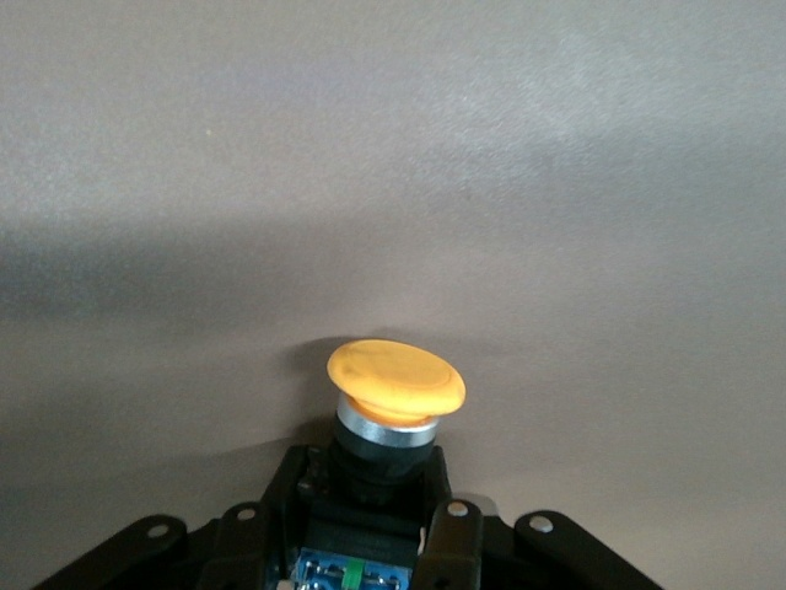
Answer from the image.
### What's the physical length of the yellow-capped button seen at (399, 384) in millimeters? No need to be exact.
39

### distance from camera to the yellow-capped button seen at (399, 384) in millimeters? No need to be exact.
128

